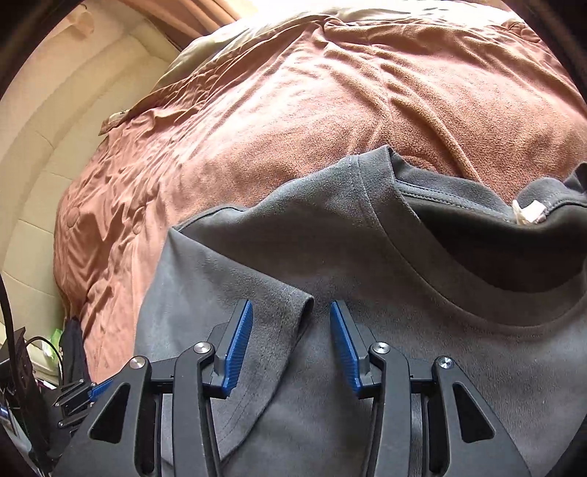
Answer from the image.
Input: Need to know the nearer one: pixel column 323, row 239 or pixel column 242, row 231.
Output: Pixel column 323, row 239, it seems.
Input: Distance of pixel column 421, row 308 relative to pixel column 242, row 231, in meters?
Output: My estimate is 0.118 m.
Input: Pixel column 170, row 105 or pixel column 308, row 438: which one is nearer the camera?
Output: That would be pixel column 308, row 438.
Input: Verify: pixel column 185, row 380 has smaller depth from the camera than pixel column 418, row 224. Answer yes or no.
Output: yes
